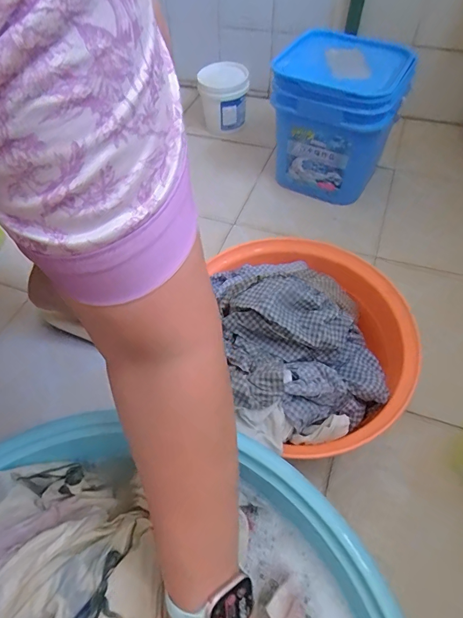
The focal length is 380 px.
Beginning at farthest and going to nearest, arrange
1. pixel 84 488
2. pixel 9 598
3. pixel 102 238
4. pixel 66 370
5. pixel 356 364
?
pixel 66 370, pixel 356 364, pixel 84 488, pixel 9 598, pixel 102 238

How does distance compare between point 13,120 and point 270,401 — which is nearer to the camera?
point 13,120

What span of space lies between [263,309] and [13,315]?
500 mm

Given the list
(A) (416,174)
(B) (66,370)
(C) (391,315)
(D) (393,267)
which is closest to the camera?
(C) (391,315)

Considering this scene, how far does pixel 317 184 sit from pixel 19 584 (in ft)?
2.56

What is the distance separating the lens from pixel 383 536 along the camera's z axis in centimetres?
50.6

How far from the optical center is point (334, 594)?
34.9cm

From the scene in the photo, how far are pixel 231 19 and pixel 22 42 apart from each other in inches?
43.38

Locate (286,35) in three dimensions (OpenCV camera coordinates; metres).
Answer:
(0.134, -0.673, 0.940)

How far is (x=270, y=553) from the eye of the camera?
38.0cm

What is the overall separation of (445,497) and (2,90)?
0.63 m

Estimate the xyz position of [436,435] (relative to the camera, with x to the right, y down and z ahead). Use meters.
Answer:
(0.296, 0.182, 0.550)

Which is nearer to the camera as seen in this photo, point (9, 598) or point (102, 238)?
point (102, 238)

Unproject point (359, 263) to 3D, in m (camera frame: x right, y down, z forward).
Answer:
(0.194, -0.069, 0.581)

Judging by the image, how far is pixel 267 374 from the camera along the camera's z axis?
0.41 meters

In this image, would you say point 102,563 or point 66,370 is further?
point 66,370

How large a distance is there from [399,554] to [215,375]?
0.43 meters

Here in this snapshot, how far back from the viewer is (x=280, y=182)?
86.5 centimetres

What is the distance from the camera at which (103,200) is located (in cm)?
18.2

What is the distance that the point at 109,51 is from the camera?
0.15 meters

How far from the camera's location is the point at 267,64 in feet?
3.31

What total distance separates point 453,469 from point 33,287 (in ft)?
2.21

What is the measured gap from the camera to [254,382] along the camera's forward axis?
0.41 meters
